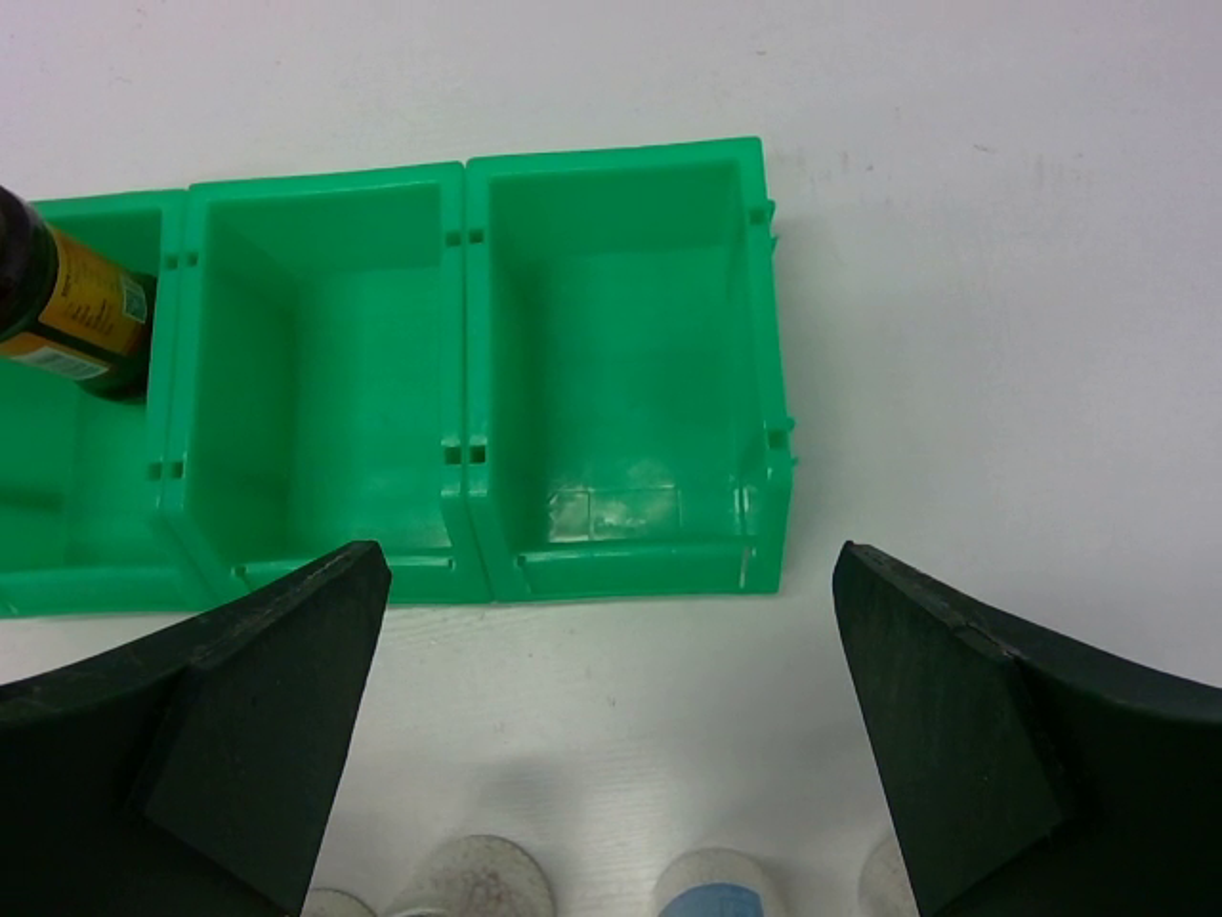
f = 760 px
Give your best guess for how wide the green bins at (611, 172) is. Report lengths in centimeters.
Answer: 12 cm or so.
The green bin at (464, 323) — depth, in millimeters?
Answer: It's roughly 293 mm from the lens.
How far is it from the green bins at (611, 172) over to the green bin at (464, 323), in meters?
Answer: They're about 0.09 m apart.
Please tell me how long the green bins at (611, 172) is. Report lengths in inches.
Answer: Estimated 7 in.
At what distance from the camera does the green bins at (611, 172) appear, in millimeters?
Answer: Roughly 306 mm.
